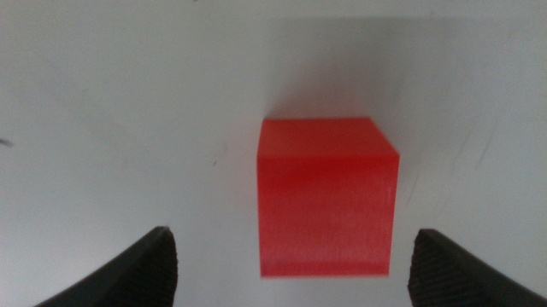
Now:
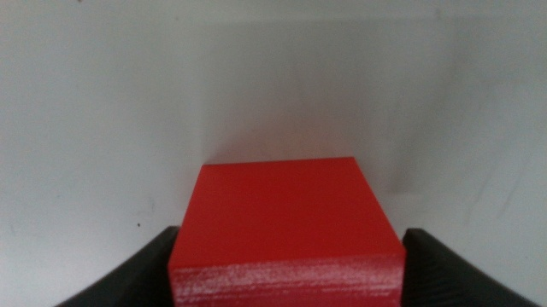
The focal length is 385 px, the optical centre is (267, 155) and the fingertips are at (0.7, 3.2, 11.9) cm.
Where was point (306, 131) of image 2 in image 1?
[337, 97]
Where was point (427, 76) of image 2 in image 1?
[423, 59]
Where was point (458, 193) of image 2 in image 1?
[445, 147]
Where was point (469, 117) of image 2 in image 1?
[453, 90]
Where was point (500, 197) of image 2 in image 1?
[476, 151]
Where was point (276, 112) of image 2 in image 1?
[317, 83]
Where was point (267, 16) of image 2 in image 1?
[316, 15]
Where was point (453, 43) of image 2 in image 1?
[441, 37]
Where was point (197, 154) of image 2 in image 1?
[259, 112]
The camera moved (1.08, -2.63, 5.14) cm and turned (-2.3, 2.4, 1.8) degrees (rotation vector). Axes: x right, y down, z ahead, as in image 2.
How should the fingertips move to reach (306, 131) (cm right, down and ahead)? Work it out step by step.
Match in image 1: (337, 97)
Lens distortion: small
Without the rotation = (337, 97) rotated by (2.3, -2.4, -1.8) degrees = (319, 80)
Shift in y = 80 - 131 = -51 px
Pixels from centre = 80 - 155 = -75 px
Depth = (focal length · move down - pixels from centre · move ahead) / shift = (385 · (-2.63) - (-75) · 5.14) / (-51) = (-1012.55 - (-385.5)) / (-51) = -627.05 / (-51) = 12.3 cm
Right of the camera = (x - centre x) · depth / focal length = (306 - 267) · 12.3 / 385 = 1.2 cm
Down from the camera = (y - centre y) · depth / focal length = (131 - 155) · 12.3 / 385 = -0.8 cm
From the fingertips = (right, down, depth) - fingertips = (1.2, -0.8, 12.3) - (0.7, 3.2, 11.9) = (0.5, -4.0, 0.4) cm
If I closed now, would that point be between the fingertips? no
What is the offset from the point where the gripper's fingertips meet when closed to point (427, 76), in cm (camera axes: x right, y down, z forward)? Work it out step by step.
Match in image 1: (423, 59)
Lens distortion: small
Without the rotation = (423, 59) rotated by (2.3, -2.4, -1.8) degrees = (403, 39)
Shift in y = 39 - 76 = -37 px
Pixels from centre = 39 - 155 = -116 px
Depth = (focal length · move down - pixels from centre · move ahead) / shift = (385 · (-2.63) - (-116) · 5.14) / (-37) = (-1012.55 - (-596.24)) / (-37) = -416.31 / (-37) = 11.3 cm
Right of the camera = (x - centre x) · depth / focal length = (427 - 267) · 11.3 / 385 = 4.7 cm
Down from the camera = (y - centre y) · depth / focal length = (76 - 155) · 11.3 / 385 = -2.3 cm
From the fingertips = (right, down, depth) - fingertips = (4.7, -2.3, 11.3) - (0.7, 3.2, 11.9) = (4.0, -5.5, -0.6) cm
If I closed now, would that point be between the fingertips? no
